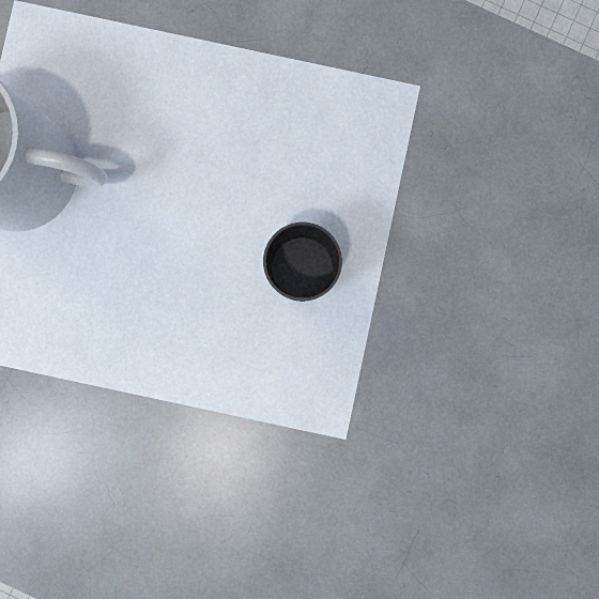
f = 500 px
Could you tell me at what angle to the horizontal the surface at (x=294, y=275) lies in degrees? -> 0
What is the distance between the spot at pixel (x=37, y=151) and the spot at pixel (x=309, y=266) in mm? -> 182
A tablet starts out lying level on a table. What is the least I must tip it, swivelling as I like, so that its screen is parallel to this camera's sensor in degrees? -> 1
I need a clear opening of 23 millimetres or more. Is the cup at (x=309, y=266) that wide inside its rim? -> yes
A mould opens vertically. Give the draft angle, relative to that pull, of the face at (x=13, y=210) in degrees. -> 0
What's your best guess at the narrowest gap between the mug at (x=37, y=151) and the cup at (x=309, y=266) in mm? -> 113
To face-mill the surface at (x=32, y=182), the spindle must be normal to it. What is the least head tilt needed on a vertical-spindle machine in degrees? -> 90
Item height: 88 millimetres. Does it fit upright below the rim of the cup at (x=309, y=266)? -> no
